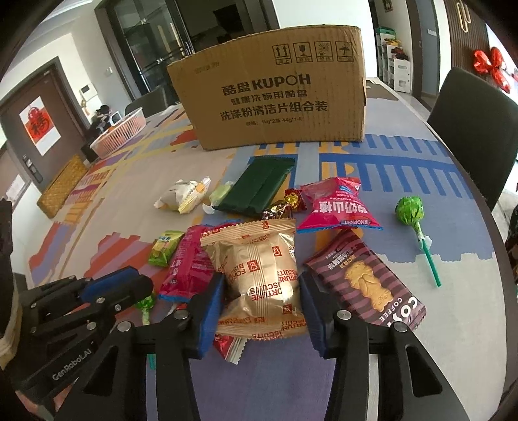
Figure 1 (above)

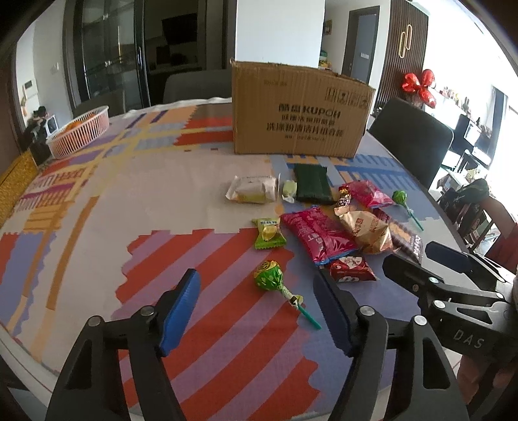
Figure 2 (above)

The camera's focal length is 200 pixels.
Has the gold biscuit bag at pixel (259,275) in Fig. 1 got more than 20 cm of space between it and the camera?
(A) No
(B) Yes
A
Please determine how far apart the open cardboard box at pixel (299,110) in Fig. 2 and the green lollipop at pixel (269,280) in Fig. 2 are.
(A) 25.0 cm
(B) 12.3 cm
A
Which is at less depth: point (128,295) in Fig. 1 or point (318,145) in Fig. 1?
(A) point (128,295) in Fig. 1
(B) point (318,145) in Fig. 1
A
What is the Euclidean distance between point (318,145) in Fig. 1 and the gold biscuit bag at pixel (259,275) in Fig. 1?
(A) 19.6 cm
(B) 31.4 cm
A
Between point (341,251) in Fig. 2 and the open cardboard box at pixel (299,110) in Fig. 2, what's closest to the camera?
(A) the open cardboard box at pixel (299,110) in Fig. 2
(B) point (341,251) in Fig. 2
B
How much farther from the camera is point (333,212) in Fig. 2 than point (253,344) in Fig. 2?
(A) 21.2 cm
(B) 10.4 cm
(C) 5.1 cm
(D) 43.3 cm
B
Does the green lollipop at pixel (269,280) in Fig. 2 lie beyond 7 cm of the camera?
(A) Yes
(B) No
A
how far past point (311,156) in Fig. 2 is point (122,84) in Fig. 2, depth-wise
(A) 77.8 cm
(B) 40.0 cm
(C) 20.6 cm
A
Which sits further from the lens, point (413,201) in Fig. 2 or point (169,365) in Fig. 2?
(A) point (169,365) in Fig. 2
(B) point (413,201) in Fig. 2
B
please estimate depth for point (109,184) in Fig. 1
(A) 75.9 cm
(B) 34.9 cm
B
